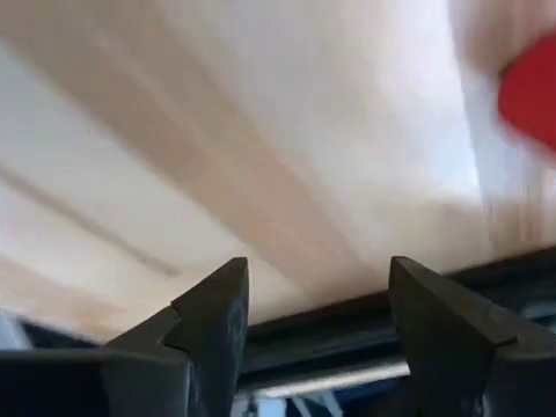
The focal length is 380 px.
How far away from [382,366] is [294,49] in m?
0.183

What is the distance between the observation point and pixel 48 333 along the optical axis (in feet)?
0.686

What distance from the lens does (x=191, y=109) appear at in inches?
3.77

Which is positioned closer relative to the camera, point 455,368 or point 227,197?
point 455,368

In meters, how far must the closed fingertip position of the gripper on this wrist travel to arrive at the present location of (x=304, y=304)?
0.094

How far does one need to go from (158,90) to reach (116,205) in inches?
1.95

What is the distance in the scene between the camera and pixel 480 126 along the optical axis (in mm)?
107

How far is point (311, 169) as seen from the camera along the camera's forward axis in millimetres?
116

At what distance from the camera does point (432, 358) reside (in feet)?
0.264

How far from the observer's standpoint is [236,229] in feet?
0.458

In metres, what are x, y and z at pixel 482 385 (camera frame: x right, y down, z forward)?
(0.035, 0.030, 0.064)

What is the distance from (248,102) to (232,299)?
0.049m

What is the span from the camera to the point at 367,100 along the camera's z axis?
0.319 feet

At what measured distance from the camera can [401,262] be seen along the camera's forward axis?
0.325 ft

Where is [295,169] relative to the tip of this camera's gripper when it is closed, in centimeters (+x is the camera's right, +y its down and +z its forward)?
(-0.5, -3.1, 0.7)

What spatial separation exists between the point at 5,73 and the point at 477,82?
0.371 feet

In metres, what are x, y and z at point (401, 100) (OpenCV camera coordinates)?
(0.032, -0.028, 0.098)

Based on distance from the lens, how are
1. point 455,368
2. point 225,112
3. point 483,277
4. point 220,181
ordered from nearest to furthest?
point 455,368, point 225,112, point 220,181, point 483,277

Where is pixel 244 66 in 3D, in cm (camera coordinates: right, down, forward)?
(-0.8, -3.3, 8.7)

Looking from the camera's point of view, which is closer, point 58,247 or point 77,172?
point 77,172

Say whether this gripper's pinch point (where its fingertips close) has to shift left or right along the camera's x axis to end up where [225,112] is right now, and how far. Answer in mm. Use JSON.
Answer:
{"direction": "left", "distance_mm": 25}

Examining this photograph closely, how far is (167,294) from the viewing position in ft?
0.586

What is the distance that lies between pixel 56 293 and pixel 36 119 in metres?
0.105

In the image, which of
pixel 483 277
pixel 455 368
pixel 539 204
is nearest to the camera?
pixel 455 368

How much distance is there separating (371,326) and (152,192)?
0.128 m

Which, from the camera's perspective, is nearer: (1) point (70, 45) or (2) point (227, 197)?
(1) point (70, 45)

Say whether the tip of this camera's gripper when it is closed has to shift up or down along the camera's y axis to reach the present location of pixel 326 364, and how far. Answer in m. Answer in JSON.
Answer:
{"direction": "down", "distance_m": 0.074}
